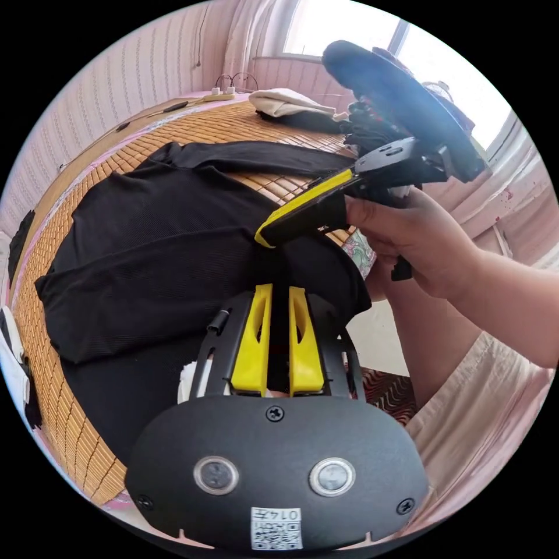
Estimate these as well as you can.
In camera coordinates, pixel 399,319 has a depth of 0.26 metres.
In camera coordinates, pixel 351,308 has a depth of 0.24 metres.
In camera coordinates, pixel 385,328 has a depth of 0.82 metres.
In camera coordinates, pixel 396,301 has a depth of 0.27 metres.
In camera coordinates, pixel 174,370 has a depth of 0.15 metres.
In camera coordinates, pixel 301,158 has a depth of 0.30 metres.
